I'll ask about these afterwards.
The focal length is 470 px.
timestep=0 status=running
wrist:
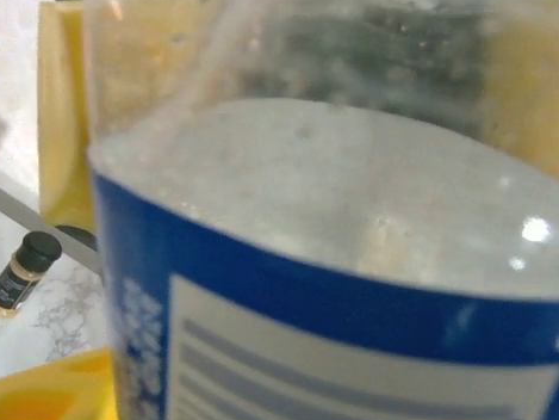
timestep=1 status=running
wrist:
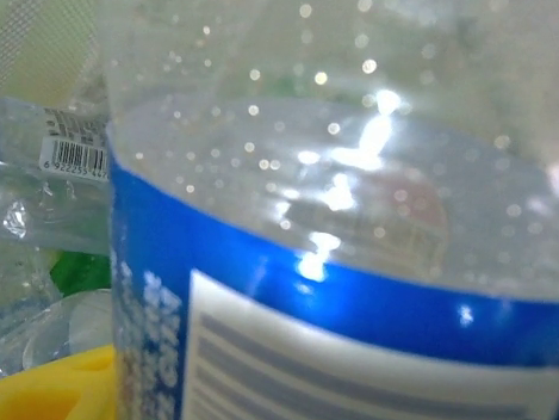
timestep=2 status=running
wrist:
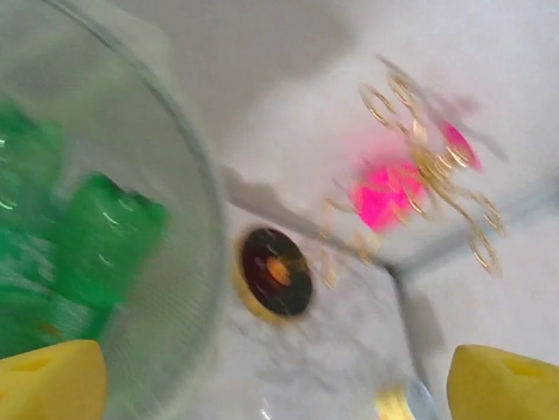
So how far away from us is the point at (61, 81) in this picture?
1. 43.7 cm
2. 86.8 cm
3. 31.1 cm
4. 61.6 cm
3.
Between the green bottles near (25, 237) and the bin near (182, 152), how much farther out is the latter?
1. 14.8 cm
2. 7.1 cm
2.
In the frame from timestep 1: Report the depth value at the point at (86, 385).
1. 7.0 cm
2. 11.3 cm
1.
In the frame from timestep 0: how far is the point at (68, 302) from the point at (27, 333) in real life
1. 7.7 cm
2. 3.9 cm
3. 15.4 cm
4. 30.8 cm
1.
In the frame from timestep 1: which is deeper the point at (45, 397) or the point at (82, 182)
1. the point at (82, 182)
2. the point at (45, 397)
1.
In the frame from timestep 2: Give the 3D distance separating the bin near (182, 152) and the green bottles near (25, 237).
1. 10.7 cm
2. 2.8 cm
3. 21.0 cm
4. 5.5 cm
1.
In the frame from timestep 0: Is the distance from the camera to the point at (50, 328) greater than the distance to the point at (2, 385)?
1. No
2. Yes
2.
